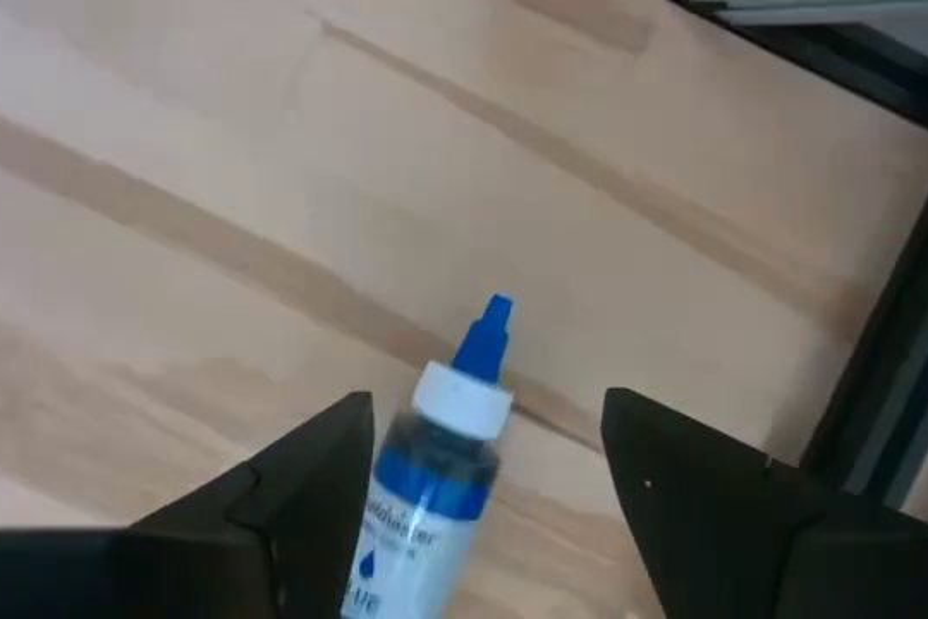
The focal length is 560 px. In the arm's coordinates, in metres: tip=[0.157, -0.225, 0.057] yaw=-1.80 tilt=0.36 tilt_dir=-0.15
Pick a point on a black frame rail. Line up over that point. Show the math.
Black frame rail: at (897, 363)
Going straight down, the gripper lands at: (486, 383)
Gap right in the picture ≈ 0.129 m
Gap up in the picture ≈ 0.005 m
Picture right, in the arm's axes = (cos(yaw), sin(yaw)) = (cos(-1.80), sin(-1.80)) = (-0.227, -0.974)
Picture up, in the arm's axes = (-sin(yaw), cos(yaw)) = (0.974, -0.227)
Move = gap right · picture right + gap up · picture up = 0.129 · (-0.227, -0.974) + 0.005 · (0.974, -0.227) = (-0.024, -0.127) m
Target = tip + move = (0.157, -0.225) + (-0.024, -0.127) = (0.133, -0.352) m
Distance to move = √((-0.024)² + (-0.127)²) = 0.129 m
Already lined up (within 0.02 m)? 0.129 ≥ 0.02, so no
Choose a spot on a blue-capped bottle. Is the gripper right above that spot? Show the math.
Blue-capped bottle: at (427, 465)
Going straight down, the gripper lands at: (486, 383)
Gap right in the picture ≈ -0.017 m
Gap up in the picture ≈ -0.021 m
Picture right, in the arm's axes = (cos(yaw), sin(yaw)) = (cos(-1.80), sin(-1.80)) = (-0.227, -0.974)
Picture up, in the arm's axes = (-sin(yaw), cos(yaw)) = (0.974, -0.227)
Move = gap right · picture right + gap up · picture up = -0.017 · (-0.227, -0.974) + (-0.021) · (0.974, -0.227) = (-0.017, 0.021) m
Target = tip + move = (0.157, -0.225) + (-0.017, 0.021) = (0.140, -0.204) m
Distance to move = √((-0.017)² + 0.021²) = 0.027 m
Lined up (within 0.02 m)? 0.027 ≥ 0.02, so no
